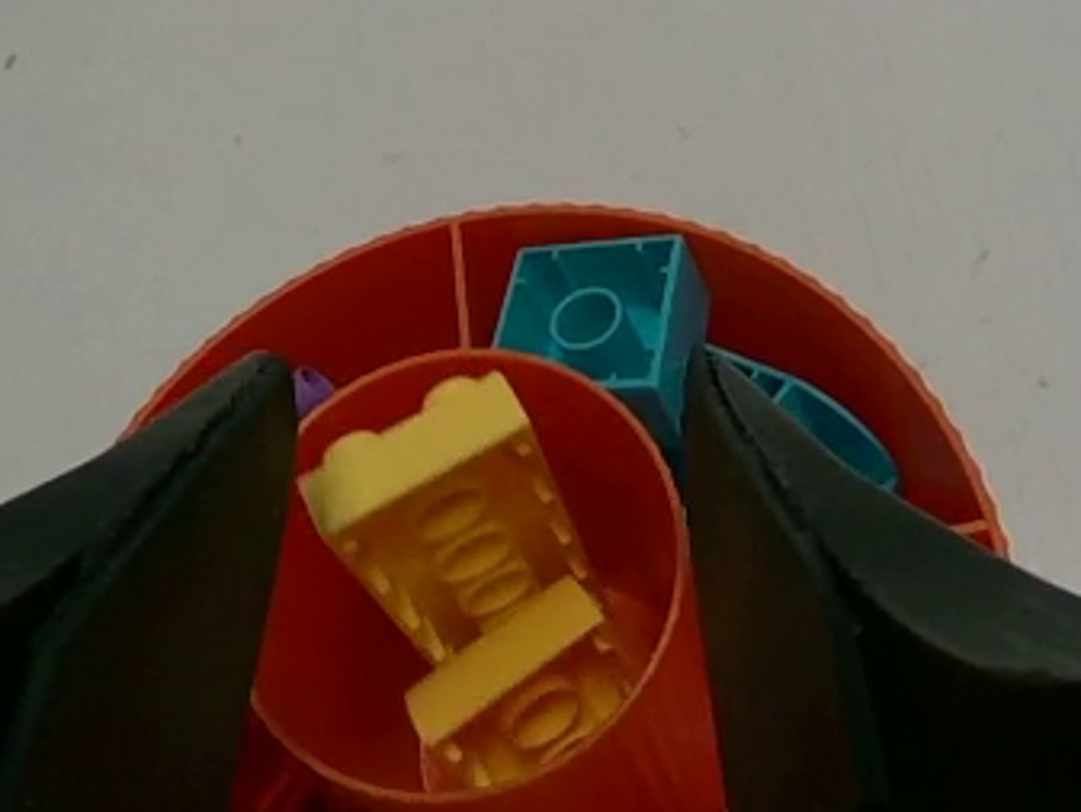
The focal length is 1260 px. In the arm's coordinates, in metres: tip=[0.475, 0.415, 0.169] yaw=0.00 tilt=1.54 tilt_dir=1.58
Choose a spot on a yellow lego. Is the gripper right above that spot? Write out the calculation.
Yellow lego: at (434, 505)
Where the gripper would land: (524, 489)
Gap right in the image ~ -0.012 m
Gap up in the image ~ -0.001 m
Image right, in the arm's axes = (cos(yaw), sin(yaw)) = (cos(0.00), sin(0.00)) = (1.000, 0.000)
Image up, in the arm's axes = (-sin(yaw), cos(yaw)) = (0.000, 1.000)
Move = gap right * image right + gap up * image up = -0.012 * (1.000, 0.000) + (-0.001) * (0.000, 1.000) = (-0.012, -0.001) m
Target = tip + move = (0.475, 0.415) + (-0.012, -0.001) = (0.463, 0.414) m
Distance to move = sqrt((-0.012)**2 + (-0.001)**2) = 0.012 m
Lined up (within 0.02 m)? 0.012 < 0.02, so yes
